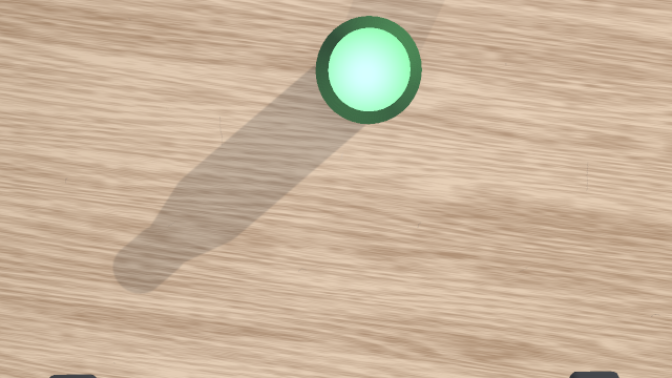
Distance, the bottle located at (369, 69) to the spot at (557, 348)?
About 0.253m
quick check: the bottle located at (369, 69) or the spot at (557, 348) closer to cam?
The bottle located at (369, 69)
What's the z-distance of the spot at (290, 184) from the camera?
About 0.360m
At what distance from the camera does the spot at (644, 100) appear?
About 0.340m
